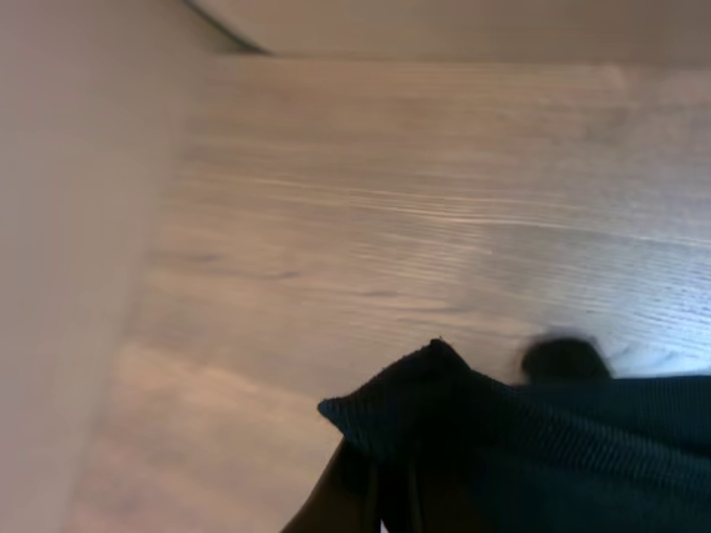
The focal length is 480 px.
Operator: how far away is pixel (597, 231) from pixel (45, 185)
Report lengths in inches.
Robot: It's about 20.5 inches.
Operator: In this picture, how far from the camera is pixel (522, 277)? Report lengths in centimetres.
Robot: Looks like 42.5 centimetres.
